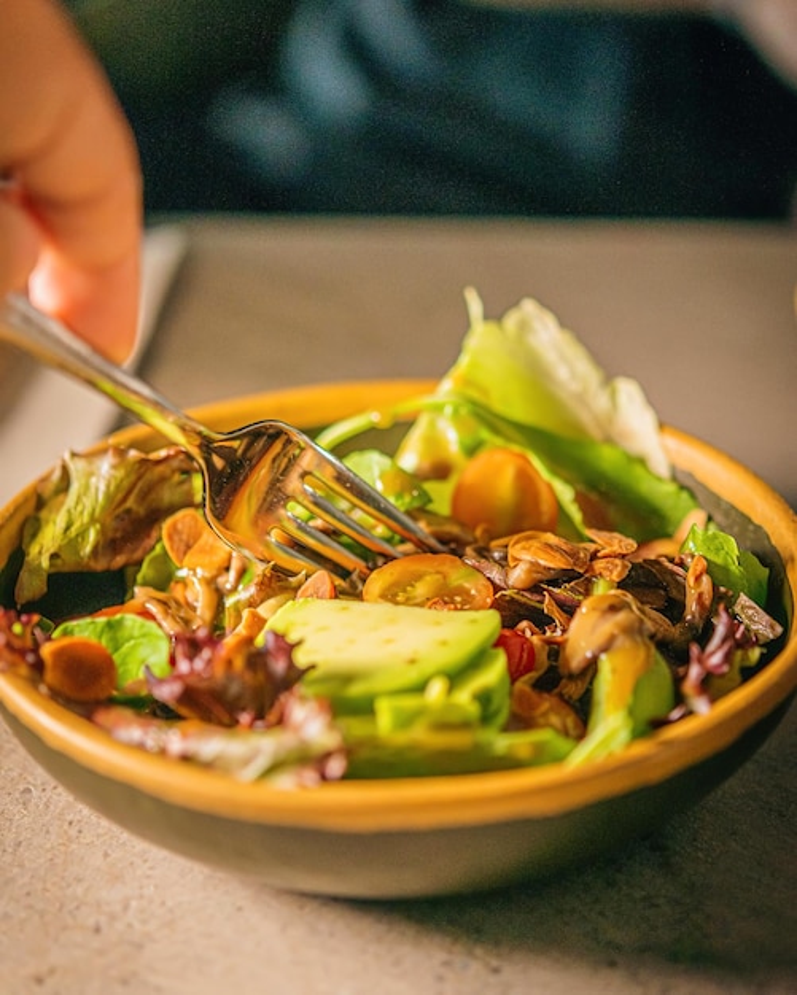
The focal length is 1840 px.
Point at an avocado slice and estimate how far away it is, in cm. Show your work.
Pixel: (379, 646)
Edge pixels: (268, 628), (495, 639)
Size in pixels = √((495 - 268)² + (639 - 628)²) = 227 px
True size ≈ 4.4 cm
Distance = focal length × true size / size in pixels = 1840 × 4.4 / 227 = 35.7 cm
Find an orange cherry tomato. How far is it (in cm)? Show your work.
Pixel: (430, 582)
Edge pixels: (366, 580), (492, 587)
Size in pixels = √((492 - 366)² + (587 - 580)²) = 126 px
True size ≈ 2.7 cm
Distance = focal length × true size / size in pixels = 1840 × 2.7 / 126 = 39.4 cm
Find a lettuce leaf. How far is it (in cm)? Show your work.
Pixel: (551, 382)
Edge pixels: (466, 336), (668, 461)
Size in pixels = √((668 - 466)² + (461 - 336)²) = 238 px
True size ≈ 6.1 cm
Distance = focal length × true size / size in pixels = 1840 × 6.1 / 238 = 47.2 cm
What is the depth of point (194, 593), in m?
0.41
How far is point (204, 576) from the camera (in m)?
0.42
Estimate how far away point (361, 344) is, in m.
0.62
